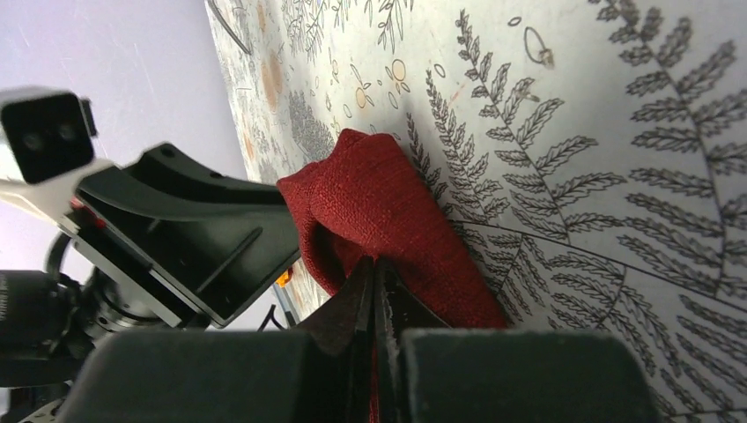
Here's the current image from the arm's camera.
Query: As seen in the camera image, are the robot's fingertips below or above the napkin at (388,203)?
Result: below
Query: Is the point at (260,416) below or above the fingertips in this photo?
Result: below
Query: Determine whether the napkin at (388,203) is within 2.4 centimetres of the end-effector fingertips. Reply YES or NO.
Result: NO
